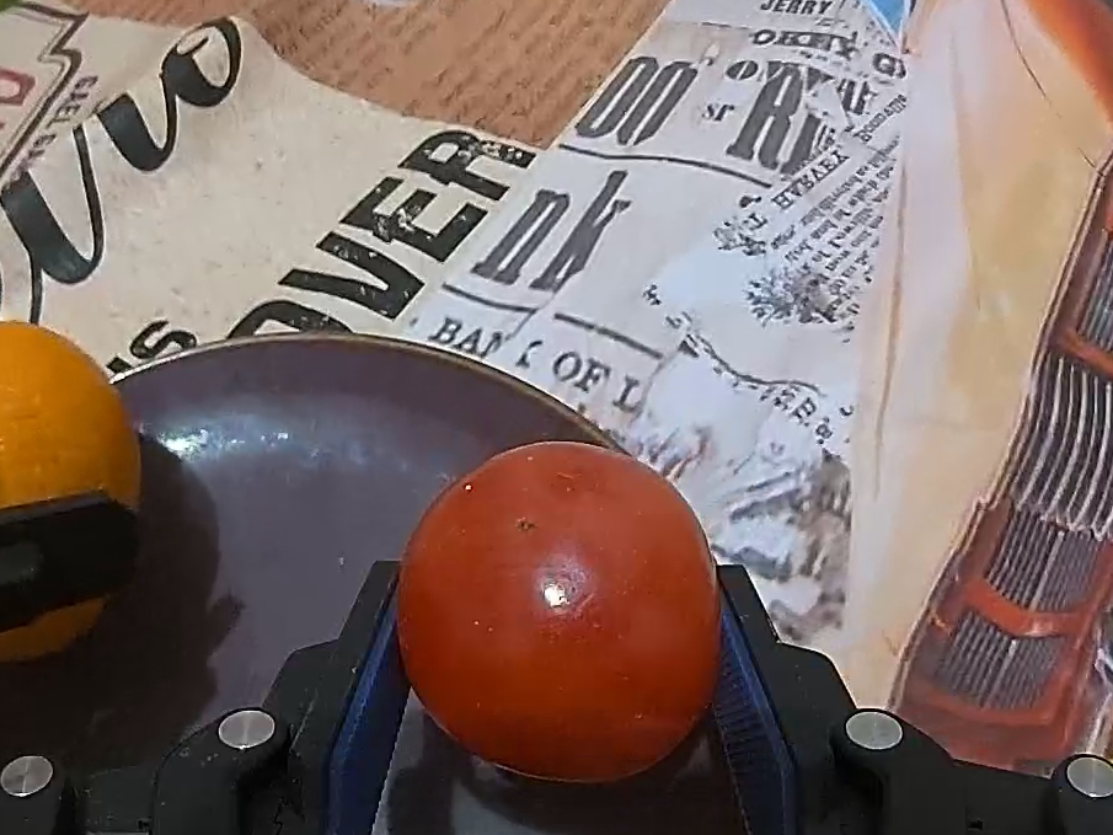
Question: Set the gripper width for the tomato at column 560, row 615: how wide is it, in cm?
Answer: 4.4 centimetres

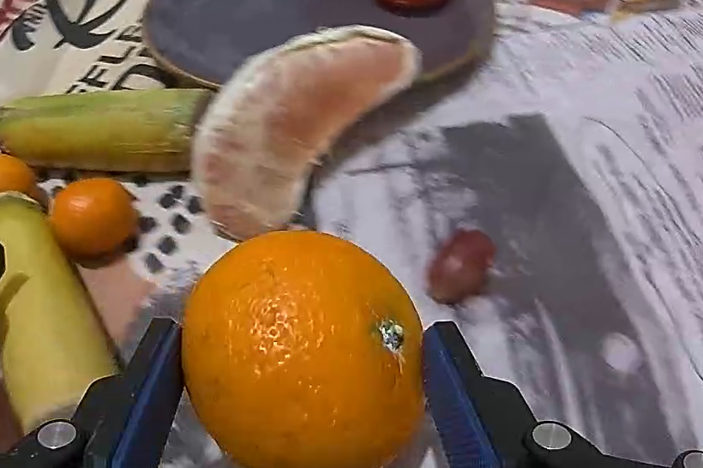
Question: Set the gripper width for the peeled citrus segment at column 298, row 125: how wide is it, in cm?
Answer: 4.6 centimetres

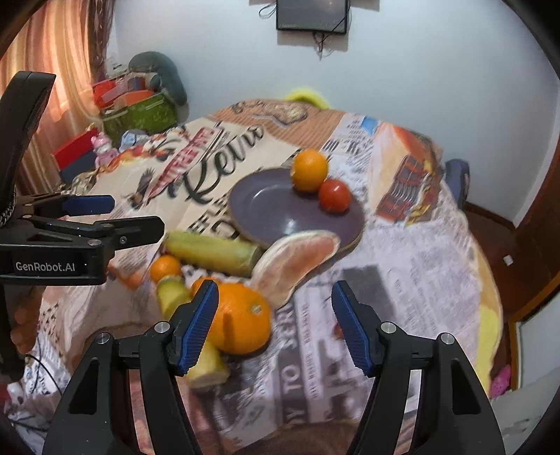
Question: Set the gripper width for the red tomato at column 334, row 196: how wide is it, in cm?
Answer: 5.1 centimetres

